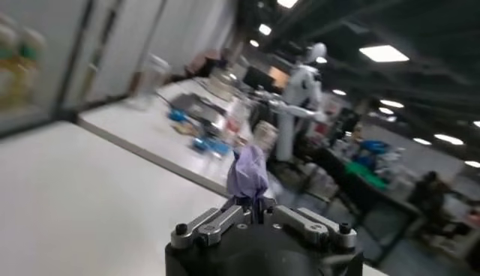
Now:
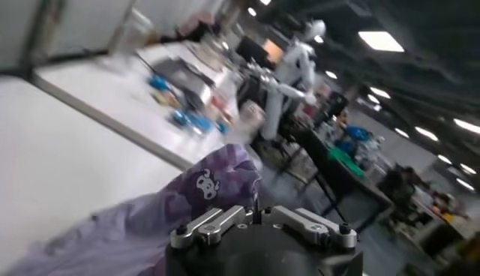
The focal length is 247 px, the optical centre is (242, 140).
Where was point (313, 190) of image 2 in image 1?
[335, 209]
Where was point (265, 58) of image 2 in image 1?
[272, 83]
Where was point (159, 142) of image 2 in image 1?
[185, 166]
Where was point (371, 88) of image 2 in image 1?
[381, 100]
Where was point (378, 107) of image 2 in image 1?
[392, 118]
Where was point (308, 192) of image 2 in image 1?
[331, 210]
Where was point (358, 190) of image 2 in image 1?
[382, 203]
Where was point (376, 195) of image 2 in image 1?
[401, 206]
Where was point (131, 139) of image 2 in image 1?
[160, 165]
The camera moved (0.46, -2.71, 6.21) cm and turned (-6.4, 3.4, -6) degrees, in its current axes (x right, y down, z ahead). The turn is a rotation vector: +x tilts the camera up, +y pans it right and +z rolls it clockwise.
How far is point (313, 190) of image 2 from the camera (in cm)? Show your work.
Same point in image 1: (335, 209)
Lens distortion: small
Without the rotation = (335, 209) rotated by (6.4, -3.4, 6) degrees = (311, 187)
Shift in y = 187 - 190 = -3 px, too small to triangulate
Depth by eye ≈ 365.6 cm
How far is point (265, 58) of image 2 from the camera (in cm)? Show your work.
Same point in image 1: (272, 83)
Lens distortion: small
Without the rotation = (272, 83) rotated by (6.4, -3.4, 6) degrees = (265, 56)
Shift in y = 56 - 58 = -2 px, too small to triangulate
Depth by eye ≈ 403.1 cm
